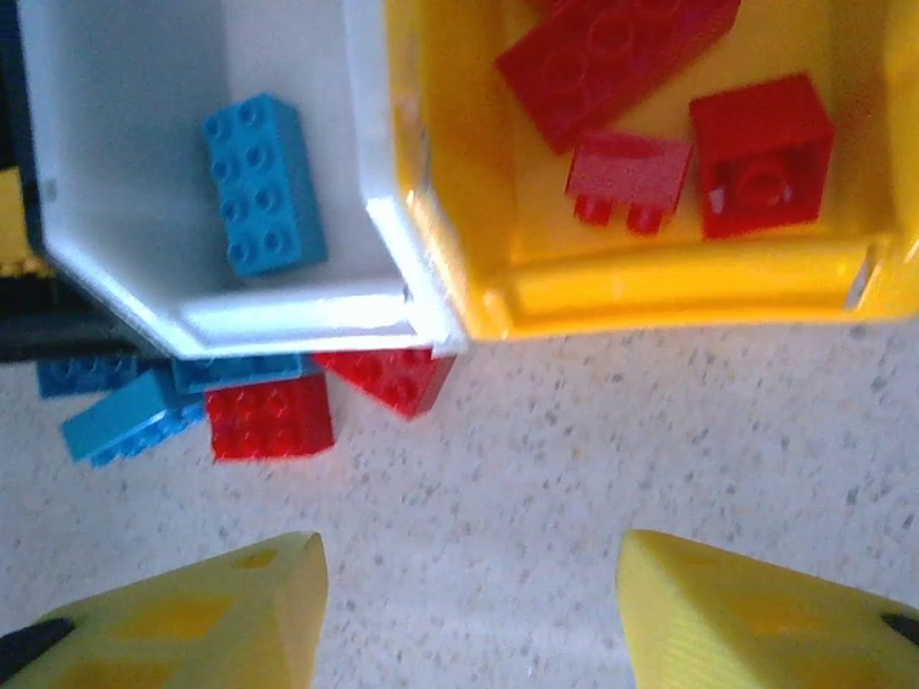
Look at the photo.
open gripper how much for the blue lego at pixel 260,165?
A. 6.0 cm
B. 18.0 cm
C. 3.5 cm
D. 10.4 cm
C.
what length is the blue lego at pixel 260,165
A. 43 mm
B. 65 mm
B.
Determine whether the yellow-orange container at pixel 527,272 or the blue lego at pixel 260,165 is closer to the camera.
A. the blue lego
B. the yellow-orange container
B.
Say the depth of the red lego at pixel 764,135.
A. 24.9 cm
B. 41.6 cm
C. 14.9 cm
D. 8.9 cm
C.
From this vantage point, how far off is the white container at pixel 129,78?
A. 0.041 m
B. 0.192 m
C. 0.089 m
B.
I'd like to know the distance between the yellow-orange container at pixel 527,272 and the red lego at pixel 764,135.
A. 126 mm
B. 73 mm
B.
